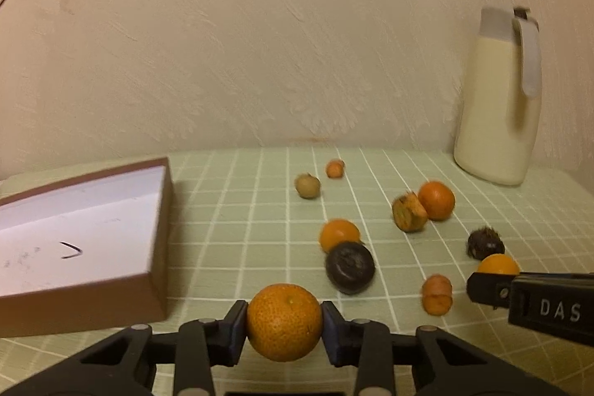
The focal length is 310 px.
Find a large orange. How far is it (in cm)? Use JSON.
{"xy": [284, 319], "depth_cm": 12.7}
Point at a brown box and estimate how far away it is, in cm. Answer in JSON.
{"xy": [73, 253], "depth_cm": 25.9}
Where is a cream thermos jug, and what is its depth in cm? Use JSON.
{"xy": [498, 123], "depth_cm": 33.0}
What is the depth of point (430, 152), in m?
0.466
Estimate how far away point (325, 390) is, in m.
0.159
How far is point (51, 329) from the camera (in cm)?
17.5
